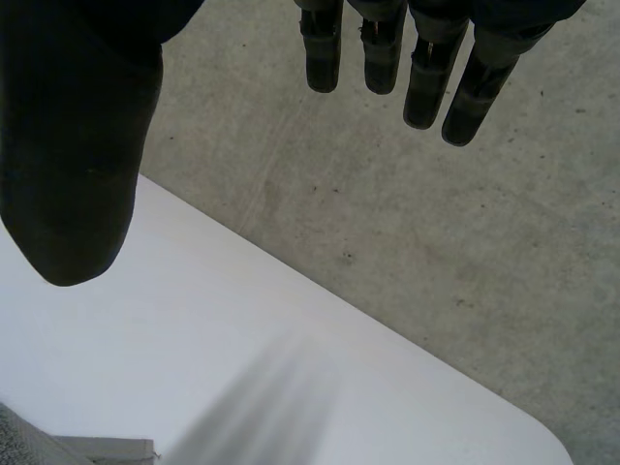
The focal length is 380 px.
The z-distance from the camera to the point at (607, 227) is 55.9 cm.
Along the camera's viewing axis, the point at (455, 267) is 63.3 cm out.
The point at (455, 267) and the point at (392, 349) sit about 17.0 cm from each other.
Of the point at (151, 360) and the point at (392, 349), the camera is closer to the point at (151, 360).
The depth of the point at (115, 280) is 45.8 cm.
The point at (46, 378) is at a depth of 32.1 cm.
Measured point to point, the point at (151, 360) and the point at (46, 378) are 9.2 cm apart.
